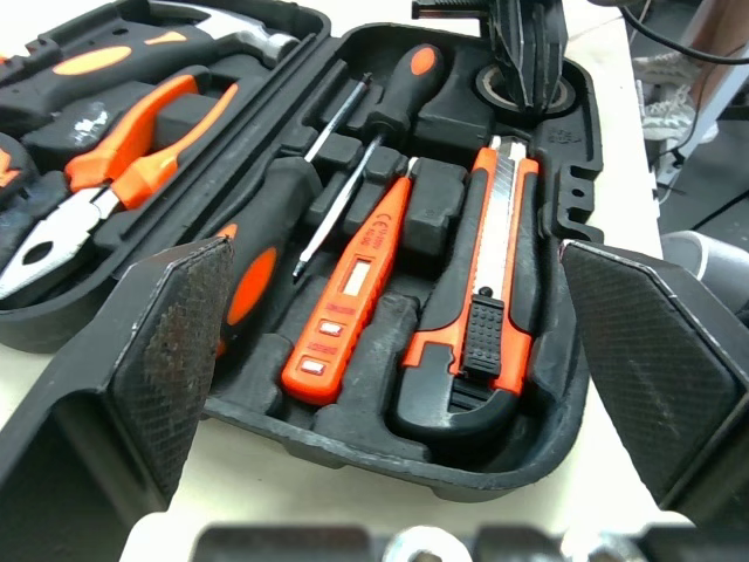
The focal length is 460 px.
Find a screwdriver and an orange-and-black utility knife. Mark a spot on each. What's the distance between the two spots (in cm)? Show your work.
Screwdriver: pixel (313, 374), depth ≈ 13.7 cm
Orange-and-black utility knife: pixel (469, 340), depth ≈ 14.4 cm
Difference in the image plane ≈ 4.9 cm
Depth difference = 14.4 − 13.7 = 0.7 cm
Distance = √(difference in the image plane² + depth difference²) = √(4.9² + 0.7²) = 4.9 cm
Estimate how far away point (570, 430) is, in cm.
12.1
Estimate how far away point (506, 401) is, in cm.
13.4
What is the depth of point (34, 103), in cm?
20.4
